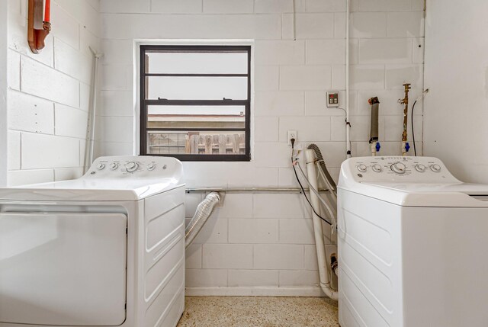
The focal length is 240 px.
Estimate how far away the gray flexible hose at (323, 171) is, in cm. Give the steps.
Endpoints: (309, 143), (336, 191)
True size ≈ 39.5 cm
Apparent size = sqrt((336 - 309)^2 + (191 - 143)^2) = 55 px
Distance = focal length * true size / apparent size = 240 * 39.5 / 55 = 172.4 cm
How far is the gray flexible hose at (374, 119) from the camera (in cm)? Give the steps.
Endpoints: (373, 97), (374, 141)
True size ≈ 32.4 cm
Apparent size = sqrt((374 - 373)^2 + (141 - 97)^2) = 44 px
Distance = focal length * true size / apparent size = 240 * 32.4 / 44 = 176.7 cm
